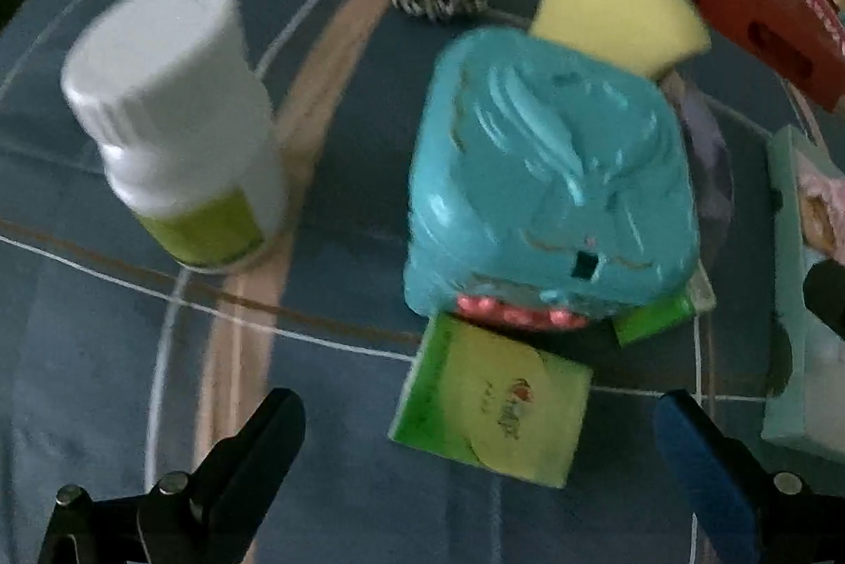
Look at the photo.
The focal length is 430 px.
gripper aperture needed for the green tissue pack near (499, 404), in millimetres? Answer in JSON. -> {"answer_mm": 45}
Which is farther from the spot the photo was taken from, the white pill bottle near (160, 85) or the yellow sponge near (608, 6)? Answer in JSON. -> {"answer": "yellow sponge"}
